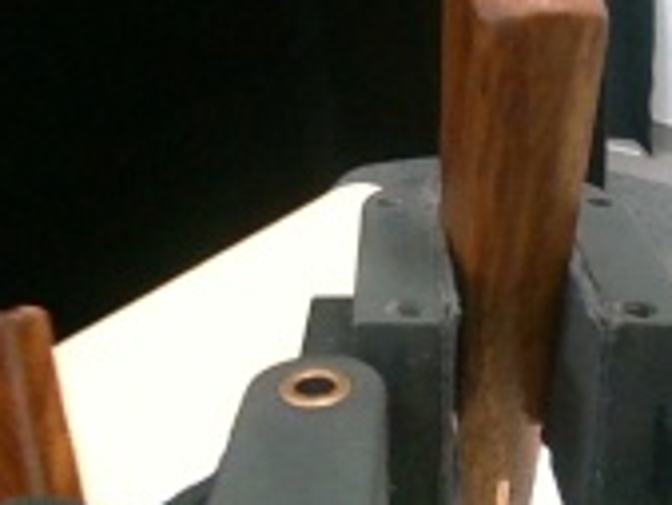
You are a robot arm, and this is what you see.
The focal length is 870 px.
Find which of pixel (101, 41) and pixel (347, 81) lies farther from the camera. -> pixel (347, 81)
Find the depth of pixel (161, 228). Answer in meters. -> 1.49 m
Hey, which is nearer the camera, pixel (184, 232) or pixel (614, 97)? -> pixel (184, 232)
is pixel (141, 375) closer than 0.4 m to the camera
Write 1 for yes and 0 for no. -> 0
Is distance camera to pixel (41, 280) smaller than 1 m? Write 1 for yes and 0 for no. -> 0
